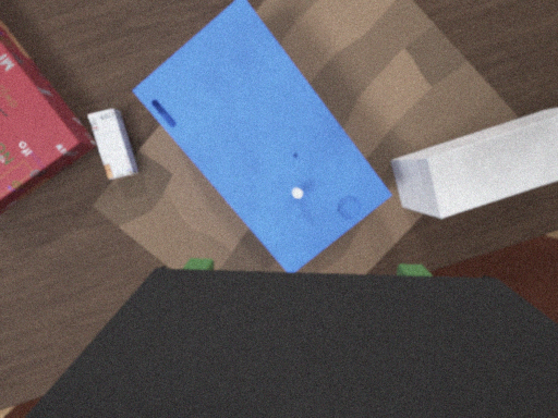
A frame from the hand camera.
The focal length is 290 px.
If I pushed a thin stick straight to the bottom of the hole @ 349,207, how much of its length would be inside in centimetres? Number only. 0.3
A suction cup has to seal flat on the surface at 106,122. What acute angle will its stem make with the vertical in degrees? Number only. 0
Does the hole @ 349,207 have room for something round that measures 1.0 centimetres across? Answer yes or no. yes
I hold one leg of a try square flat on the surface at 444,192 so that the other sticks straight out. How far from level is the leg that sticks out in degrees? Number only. 90
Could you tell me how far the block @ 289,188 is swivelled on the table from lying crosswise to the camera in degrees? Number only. 51
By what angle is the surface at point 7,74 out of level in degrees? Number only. 0
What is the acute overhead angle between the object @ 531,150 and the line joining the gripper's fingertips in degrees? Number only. 19
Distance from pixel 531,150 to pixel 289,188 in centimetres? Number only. 21.4
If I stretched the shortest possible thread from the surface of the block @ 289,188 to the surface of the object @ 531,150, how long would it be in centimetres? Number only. 3.1
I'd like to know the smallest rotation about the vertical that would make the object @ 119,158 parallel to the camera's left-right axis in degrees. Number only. 77
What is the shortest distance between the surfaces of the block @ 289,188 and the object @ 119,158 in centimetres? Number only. 4.0
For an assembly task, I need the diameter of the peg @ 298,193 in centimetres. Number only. 0.8
